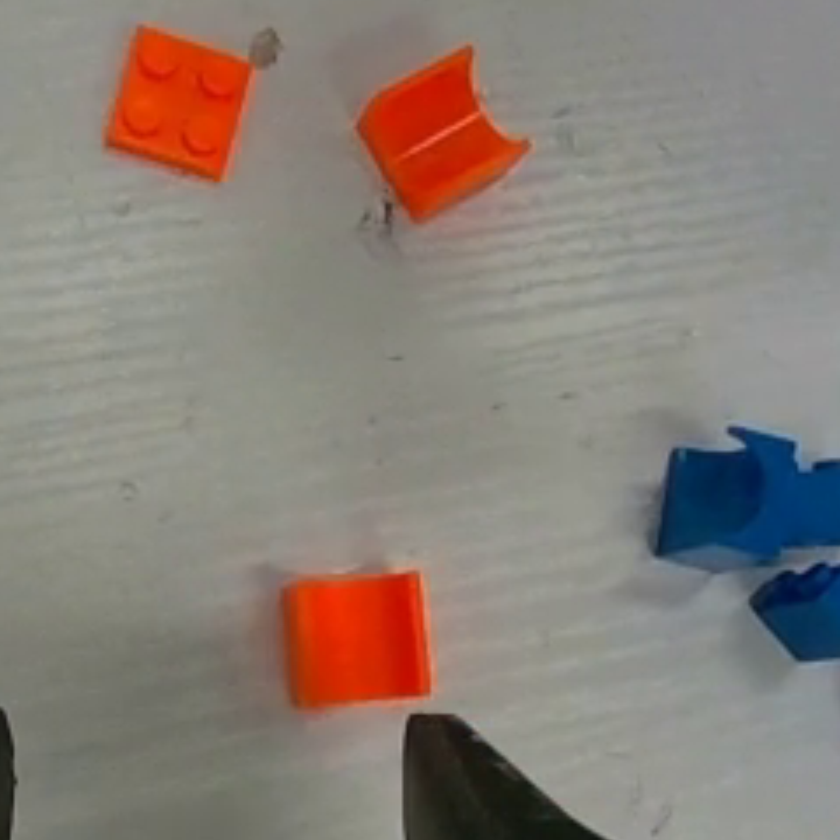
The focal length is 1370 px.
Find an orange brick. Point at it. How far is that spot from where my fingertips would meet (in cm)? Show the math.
Where the fingertips would meet: at (224, 743), depth ~ 14.9 cm
Orange brick: at (358, 635), depth ~ 17.2 cm
Forward = object depth - fingertip depth = 17.2 - 14.9 = 2.3 cm
Right of the fingertips ~ 1.6 cm
Down from the fingertips ~ -1.1 cm
Total distance = sqrt(forward**2 + right**2 + down**2) = sqrt(2.3**2 + 1.6**2 + (-1.1)**2) = 3.0 cm
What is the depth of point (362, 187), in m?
0.182
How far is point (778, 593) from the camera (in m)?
0.185
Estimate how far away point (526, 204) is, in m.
0.187
